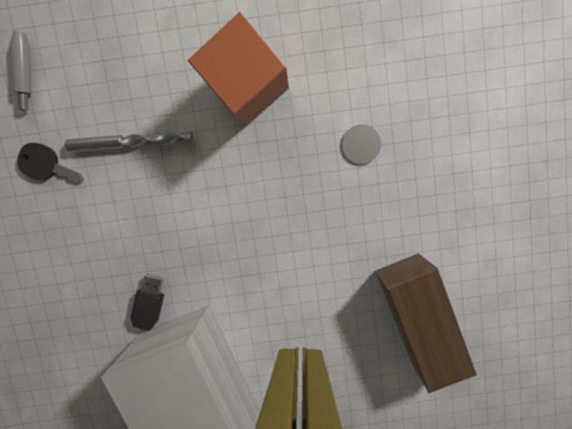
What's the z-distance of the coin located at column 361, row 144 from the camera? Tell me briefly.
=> Its depth is about 23.3 cm.
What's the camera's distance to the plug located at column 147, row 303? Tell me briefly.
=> It's 24.7 cm away.
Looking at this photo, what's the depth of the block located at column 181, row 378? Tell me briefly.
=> About 20.6 cm.
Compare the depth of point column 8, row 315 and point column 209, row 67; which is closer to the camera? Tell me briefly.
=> Going with point column 209, row 67.
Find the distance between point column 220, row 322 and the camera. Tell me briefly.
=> Somewhere near 25.8 cm.
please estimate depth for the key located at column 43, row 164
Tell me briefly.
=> It's roughly 24.1 cm from the lens.
